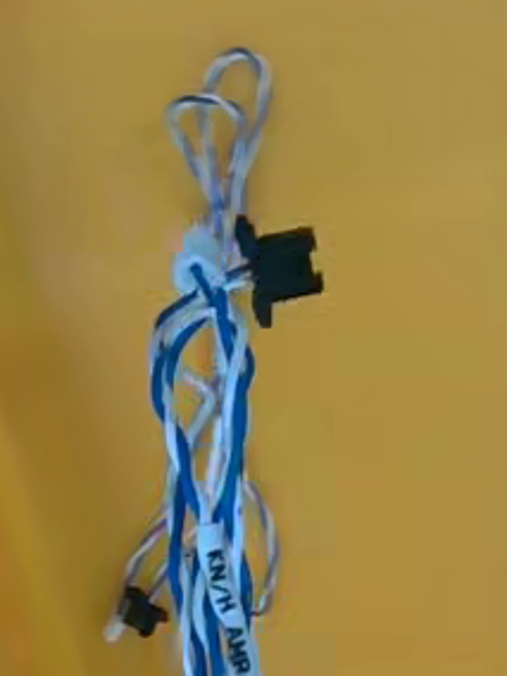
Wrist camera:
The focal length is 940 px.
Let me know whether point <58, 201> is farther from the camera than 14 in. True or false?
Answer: false
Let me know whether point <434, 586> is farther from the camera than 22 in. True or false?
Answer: false
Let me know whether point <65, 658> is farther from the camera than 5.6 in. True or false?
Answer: true
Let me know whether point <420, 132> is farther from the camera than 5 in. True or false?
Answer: true
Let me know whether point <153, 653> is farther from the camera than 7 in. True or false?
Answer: true
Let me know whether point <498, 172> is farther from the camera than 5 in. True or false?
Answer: true
